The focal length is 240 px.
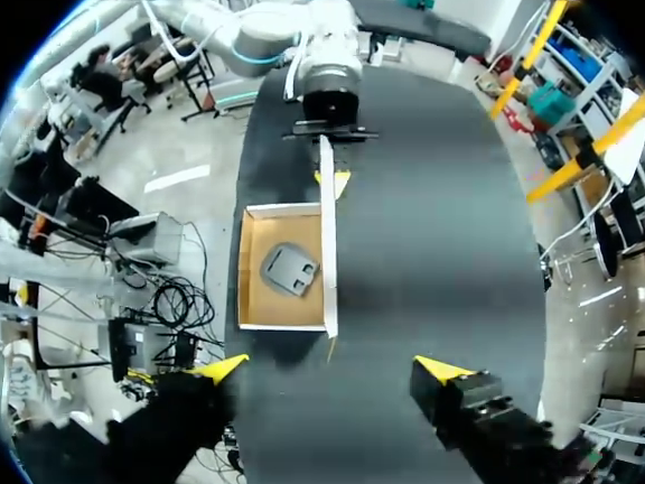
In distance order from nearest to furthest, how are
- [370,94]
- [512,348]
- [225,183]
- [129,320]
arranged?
[512,348]
[370,94]
[129,320]
[225,183]

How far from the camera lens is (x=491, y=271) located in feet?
1.258

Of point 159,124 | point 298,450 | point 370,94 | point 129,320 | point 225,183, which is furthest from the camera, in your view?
point 159,124

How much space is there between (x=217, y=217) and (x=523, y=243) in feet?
4.490

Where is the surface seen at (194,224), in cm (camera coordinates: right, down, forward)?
(-70.1, -11.2, 115.2)

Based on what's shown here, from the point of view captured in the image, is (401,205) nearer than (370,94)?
Yes

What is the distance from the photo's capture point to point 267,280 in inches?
15.01

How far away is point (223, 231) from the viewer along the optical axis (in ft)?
3.714

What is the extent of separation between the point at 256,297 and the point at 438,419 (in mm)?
349

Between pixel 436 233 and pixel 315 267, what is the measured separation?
236 millimetres

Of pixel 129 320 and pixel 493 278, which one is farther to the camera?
pixel 129 320

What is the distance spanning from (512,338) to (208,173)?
1.661 metres

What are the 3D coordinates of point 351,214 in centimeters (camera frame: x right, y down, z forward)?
(5.1, -5.0, 42.0)

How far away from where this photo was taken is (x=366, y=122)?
49.5 centimetres

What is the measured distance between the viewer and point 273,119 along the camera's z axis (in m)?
0.505

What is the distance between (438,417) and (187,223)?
53.78 inches

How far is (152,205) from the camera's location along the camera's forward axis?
1311 mm

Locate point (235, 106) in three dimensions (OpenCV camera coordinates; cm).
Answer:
(-66.5, -106.4, 151.5)

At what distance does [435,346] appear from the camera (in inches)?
13.52

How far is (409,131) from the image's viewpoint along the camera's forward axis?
488 millimetres

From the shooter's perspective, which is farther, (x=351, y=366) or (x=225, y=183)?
(x=225, y=183)

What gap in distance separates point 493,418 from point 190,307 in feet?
3.969

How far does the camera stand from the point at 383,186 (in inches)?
17.27
